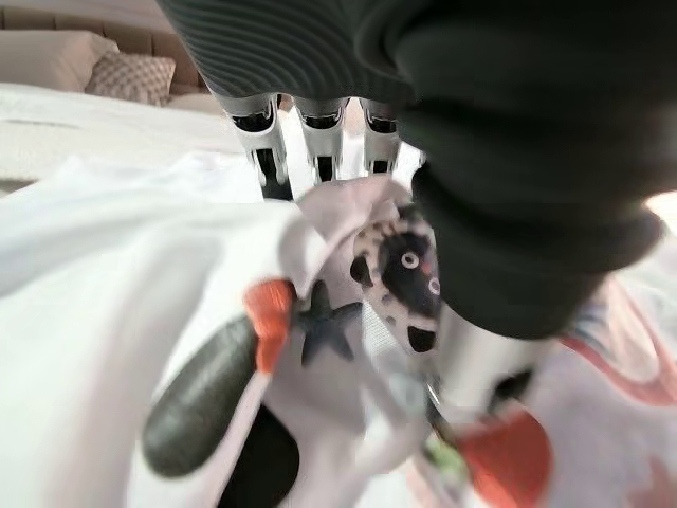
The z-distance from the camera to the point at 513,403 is 9cm.
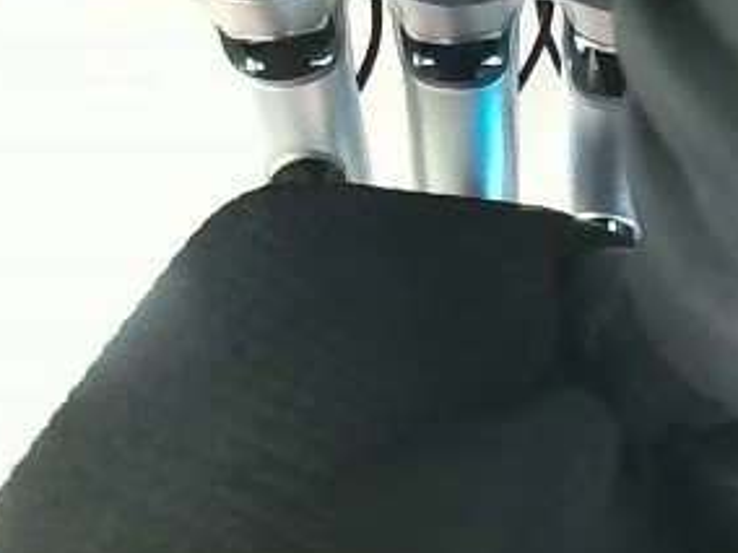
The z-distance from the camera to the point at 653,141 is 7cm.
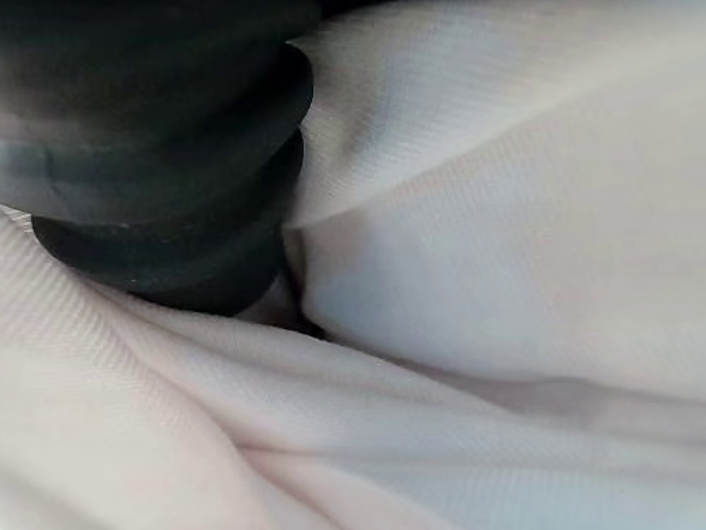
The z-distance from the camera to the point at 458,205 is 7cm.
